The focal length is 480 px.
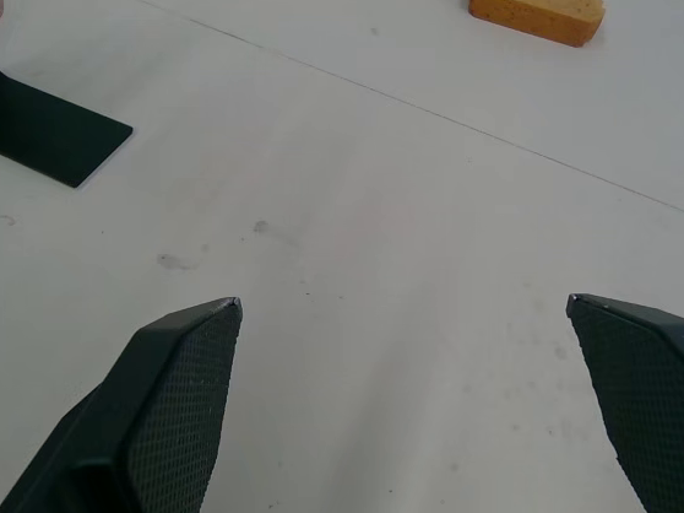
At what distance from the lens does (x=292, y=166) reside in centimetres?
30.4

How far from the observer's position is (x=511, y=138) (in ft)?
1.130

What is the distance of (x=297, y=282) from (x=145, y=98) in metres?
0.172

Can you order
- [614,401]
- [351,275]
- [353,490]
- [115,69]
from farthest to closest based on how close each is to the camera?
[115,69]
[351,275]
[353,490]
[614,401]

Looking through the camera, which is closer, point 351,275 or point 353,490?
point 353,490

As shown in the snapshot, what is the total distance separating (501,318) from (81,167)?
250 millimetres

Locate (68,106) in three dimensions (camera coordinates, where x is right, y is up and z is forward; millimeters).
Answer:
(-171, 94, 306)

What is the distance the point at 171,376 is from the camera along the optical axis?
0.222 ft

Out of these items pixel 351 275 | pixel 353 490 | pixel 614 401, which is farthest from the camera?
pixel 351 275

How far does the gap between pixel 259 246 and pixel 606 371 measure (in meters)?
0.204

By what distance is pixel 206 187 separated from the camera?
0.940 feet

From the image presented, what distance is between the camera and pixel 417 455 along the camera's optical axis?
0.212 meters

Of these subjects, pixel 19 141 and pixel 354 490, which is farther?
pixel 19 141

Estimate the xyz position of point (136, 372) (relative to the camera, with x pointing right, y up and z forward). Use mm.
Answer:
(-28, -16, 67)

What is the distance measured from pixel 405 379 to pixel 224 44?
0.924 feet

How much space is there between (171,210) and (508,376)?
0.658 feet

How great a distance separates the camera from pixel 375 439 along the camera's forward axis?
214mm

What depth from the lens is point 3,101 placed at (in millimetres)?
300

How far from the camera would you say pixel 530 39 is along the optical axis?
0.425 meters

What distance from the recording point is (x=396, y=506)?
0.199m

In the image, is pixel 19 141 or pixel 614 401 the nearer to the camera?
pixel 614 401

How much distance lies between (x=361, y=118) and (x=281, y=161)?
0.070 meters

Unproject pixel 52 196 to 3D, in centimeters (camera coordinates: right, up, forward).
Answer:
(-15.9, 3.3, 26.9)
